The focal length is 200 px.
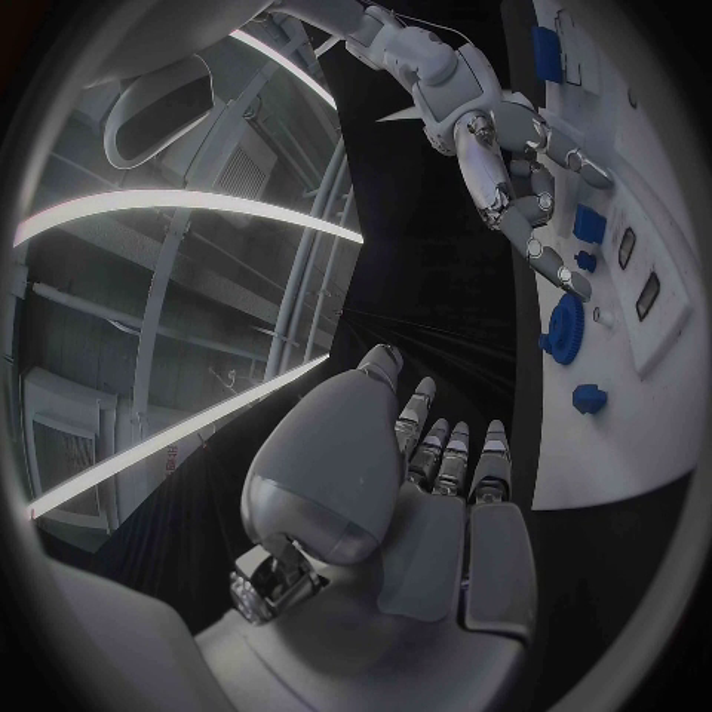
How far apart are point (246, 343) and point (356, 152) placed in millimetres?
1859

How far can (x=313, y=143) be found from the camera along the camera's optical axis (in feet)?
7.014

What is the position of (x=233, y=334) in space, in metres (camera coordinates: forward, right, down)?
(1.939, -1.349, -0.196)

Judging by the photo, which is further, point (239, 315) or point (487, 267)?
point (239, 315)

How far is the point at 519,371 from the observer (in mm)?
309

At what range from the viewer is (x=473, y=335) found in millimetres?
987

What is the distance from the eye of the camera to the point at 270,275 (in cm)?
213.0

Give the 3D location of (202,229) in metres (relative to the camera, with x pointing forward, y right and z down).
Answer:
(1.478, -1.526, -0.998)

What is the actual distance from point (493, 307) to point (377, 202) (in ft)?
3.654

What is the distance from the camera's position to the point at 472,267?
1.133 meters

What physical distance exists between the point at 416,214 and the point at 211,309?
79.44 inches

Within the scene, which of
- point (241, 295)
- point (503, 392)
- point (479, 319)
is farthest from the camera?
point (241, 295)

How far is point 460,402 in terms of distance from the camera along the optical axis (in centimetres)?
83.4

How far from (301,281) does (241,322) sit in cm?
77.3

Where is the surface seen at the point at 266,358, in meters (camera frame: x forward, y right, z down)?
(2.220, -1.080, 0.009)

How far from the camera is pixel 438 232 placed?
1327mm

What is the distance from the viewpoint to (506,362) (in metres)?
0.849

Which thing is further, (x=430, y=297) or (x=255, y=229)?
(x=255, y=229)

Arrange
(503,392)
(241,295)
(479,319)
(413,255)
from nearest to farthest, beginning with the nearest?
1. (503,392)
2. (479,319)
3. (413,255)
4. (241,295)

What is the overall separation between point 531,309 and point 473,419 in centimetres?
58.6

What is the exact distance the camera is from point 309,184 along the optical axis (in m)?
2.258

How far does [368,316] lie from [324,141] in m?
2.442

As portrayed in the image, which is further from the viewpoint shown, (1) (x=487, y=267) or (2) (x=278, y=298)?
(2) (x=278, y=298)
